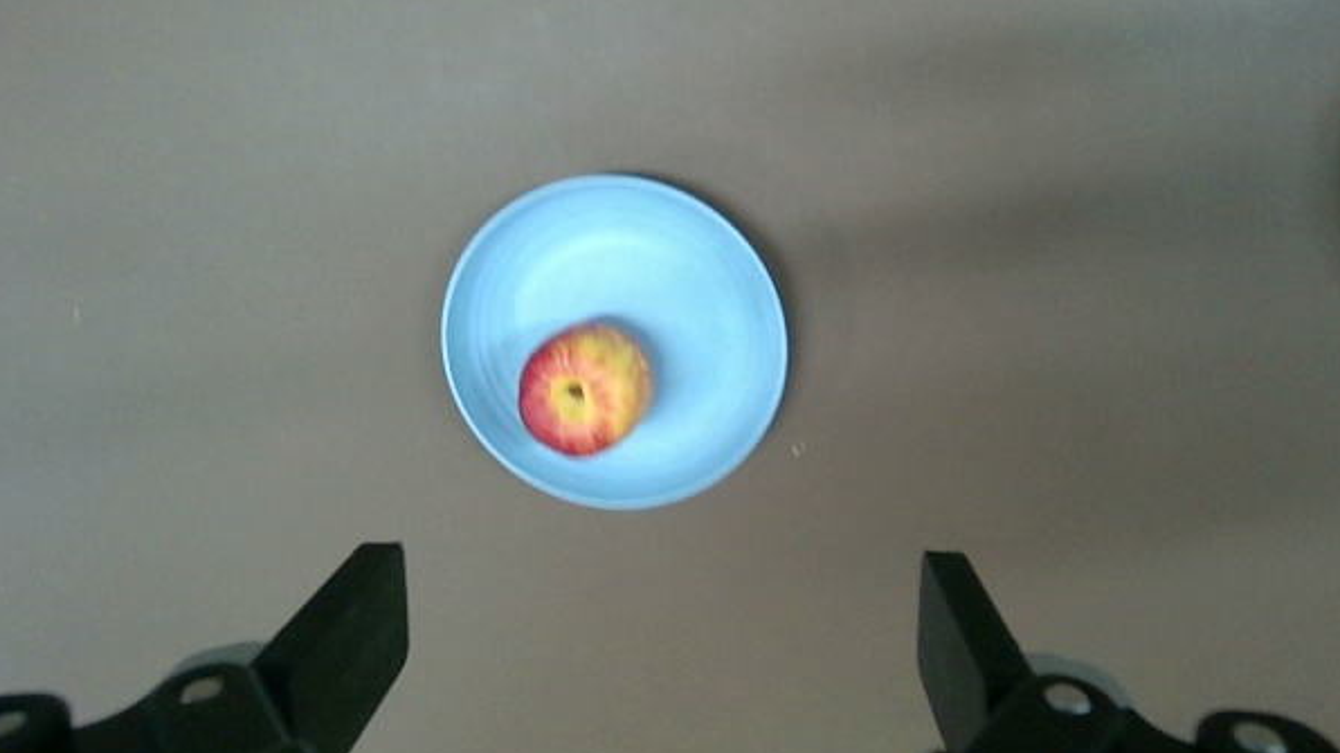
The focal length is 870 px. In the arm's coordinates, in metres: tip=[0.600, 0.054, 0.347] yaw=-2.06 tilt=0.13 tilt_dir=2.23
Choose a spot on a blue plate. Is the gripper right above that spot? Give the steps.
Blue plate: pixel (630, 252)
Going straight down, the gripper lands at: (732, 262)
Gap right in the picture ≈ -0.060 m
Gap up in the picture ≈ 0.003 m
Picture right, in the arm's axes = (cos(yaw), sin(yaw)) = (cos(-2.06), sin(-2.06)) = (-0.470, -0.883)
Picture up, in the arm's axes = (-sin(yaw), cos(yaw)) = (0.883, -0.470)
Move = gap right · picture right + gap up · picture up = -0.060 · (-0.470, -0.883) + 0.003 · (0.883, -0.470) = (0.031, 0.052) m
Goal = tip + move = (0.600, 0.054) + (0.031, 0.052) = (0.631, 0.106) m
Distance to move = √(0.031² + 0.052²) = 0.061 m
Lined up (within 0.02 m)? 0.061 ≥ 0.02, so no
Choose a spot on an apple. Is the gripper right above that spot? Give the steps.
Apple: pixel (585, 387)
Going straight down, the gripper lands at: (732, 262)
Gap right in the picture ≈ -0.077 m
Gap up in the picture ≈ -0.059 m
Picture right, in the arm's axes = (cos(yaw), sin(yaw)) = (cos(-2.06), sin(-2.06)) = (-0.470, -0.883)
Picture up, in the arm's axes = (-sin(yaw), cos(yaw)) = (0.883, -0.470)
Move = gap right · picture right + gap up · picture up = -0.077 · (-0.470, -0.883) + (-0.059) · (0.883, -0.470) = (-0.016, 0.096) m
Goal = tip + move = (0.600, 0.054) + (-0.016, 0.096) = (0.584, 0.150) m
Distance to move = √((-0.016)² + 0.096²) = 0.097 m
Lined up (within 0.02 m)? 0.097 ≥ 0.02, so no
